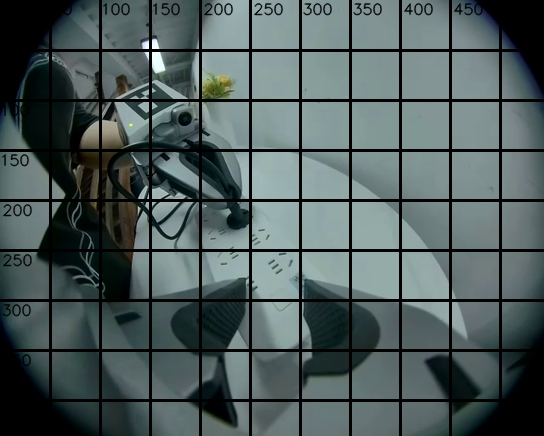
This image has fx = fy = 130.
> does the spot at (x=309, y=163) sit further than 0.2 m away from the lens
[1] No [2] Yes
[2]
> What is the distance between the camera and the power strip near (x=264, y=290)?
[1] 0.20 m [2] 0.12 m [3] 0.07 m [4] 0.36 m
[2]
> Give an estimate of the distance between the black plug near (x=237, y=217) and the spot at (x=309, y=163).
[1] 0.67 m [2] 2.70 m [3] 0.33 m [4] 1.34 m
[3]
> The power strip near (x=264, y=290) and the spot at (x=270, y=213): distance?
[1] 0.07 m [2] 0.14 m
[2]
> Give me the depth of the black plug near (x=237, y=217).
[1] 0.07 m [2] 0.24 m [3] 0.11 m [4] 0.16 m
[4]
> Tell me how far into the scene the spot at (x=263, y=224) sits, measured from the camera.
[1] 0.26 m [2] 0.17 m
[2]
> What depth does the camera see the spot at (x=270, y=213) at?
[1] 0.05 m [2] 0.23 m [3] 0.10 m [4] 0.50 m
[2]
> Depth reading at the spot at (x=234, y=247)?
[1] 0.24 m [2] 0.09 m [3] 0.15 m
[3]
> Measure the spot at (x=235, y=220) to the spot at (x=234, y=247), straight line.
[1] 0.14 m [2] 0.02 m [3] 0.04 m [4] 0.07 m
[3]
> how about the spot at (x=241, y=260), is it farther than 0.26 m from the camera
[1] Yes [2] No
[2]
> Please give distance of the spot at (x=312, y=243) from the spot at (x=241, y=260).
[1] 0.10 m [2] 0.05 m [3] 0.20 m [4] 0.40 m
[1]
